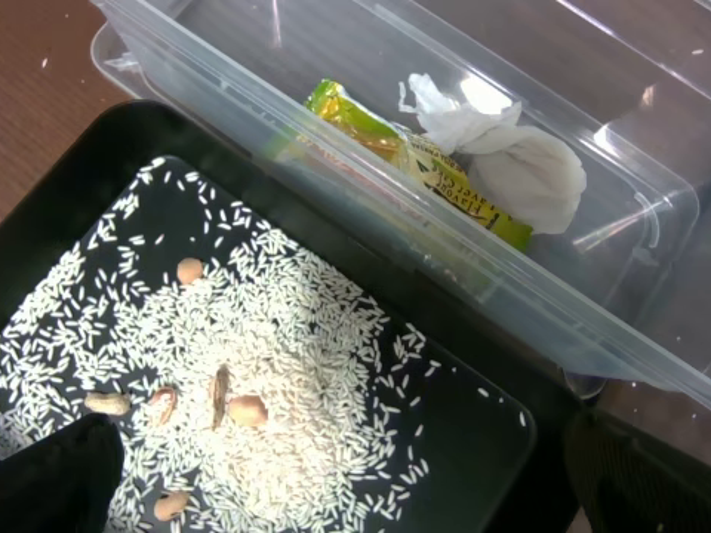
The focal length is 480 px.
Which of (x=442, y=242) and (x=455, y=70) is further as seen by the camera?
(x=455, y=70)

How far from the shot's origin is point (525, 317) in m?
0.21

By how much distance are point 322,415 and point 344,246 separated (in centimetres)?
8.3

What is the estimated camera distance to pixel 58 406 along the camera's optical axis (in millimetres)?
228

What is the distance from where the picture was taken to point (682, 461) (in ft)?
0.22

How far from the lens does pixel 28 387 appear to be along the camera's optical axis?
0.23 metres

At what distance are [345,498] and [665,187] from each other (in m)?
0.24

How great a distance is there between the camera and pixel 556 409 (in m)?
0.23

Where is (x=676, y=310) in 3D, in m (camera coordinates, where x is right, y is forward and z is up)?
(0.151, 0.230, -0.021)

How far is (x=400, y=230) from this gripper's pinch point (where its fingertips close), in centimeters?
13.9

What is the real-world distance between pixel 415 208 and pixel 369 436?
0.13 metres

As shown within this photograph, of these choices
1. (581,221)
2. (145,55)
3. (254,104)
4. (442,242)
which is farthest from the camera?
(581,221)

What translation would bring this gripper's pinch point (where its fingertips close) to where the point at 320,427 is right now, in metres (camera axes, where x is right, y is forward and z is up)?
(-0.013, 0.138, -0.044)

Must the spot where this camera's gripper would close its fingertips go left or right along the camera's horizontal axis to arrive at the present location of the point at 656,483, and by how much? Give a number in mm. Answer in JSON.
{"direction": "right", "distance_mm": 46}

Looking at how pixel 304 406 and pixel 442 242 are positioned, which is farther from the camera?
pixel 304 406

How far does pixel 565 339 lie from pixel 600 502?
12.5 cm

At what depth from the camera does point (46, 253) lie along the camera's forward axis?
0.769 ft

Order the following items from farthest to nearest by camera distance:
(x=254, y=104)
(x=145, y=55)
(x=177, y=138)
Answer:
(x=177, y=138) → (x=145, y=55) → (x=254, y=104)

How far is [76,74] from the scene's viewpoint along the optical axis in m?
0.27

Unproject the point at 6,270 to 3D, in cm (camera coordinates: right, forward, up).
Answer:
(-16.5, 22.0, -0.2)

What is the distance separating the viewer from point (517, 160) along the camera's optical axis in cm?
23.4

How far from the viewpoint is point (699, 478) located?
0.06m

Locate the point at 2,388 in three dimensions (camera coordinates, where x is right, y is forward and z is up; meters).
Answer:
(-0.173, 0.228, -0.060)

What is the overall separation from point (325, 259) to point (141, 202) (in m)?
0.10

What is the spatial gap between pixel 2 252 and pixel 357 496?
20.2 cm

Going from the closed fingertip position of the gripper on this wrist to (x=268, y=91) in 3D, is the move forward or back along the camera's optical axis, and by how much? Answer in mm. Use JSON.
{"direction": "forward", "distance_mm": 63}

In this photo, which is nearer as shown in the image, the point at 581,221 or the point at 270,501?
the point at 270,501
